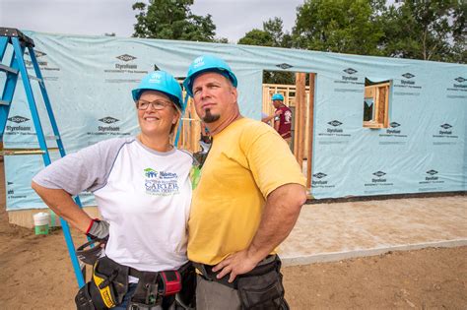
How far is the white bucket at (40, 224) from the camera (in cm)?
470.3
